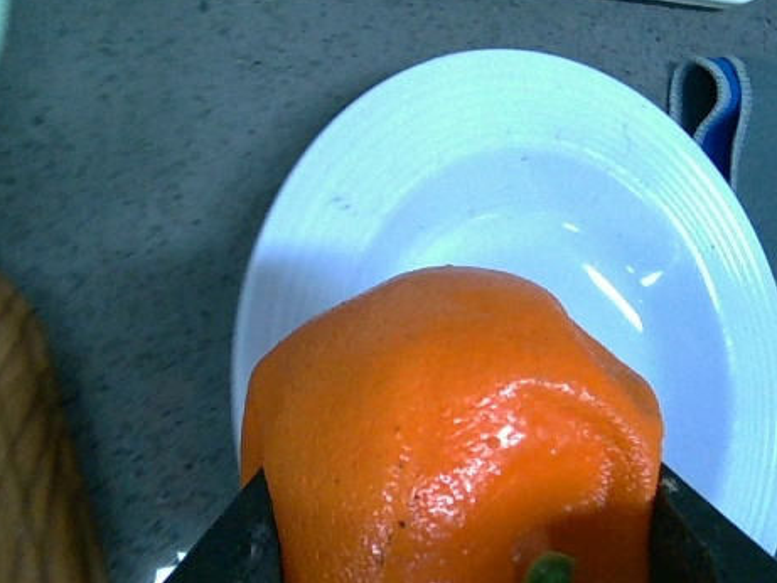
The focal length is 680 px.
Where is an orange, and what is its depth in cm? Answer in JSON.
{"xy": [455, 504], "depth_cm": 7.9}
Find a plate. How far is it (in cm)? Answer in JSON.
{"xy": [535, 206], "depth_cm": 23.8}
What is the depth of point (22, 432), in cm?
16.3
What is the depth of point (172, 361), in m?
0.194
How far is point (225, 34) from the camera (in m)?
0.215
